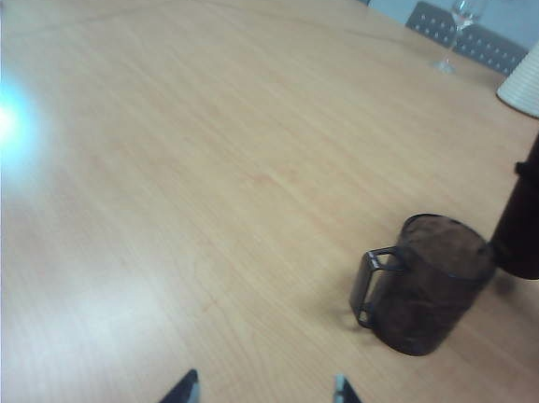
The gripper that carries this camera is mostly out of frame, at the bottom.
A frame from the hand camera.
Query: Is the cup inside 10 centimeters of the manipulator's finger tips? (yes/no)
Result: No
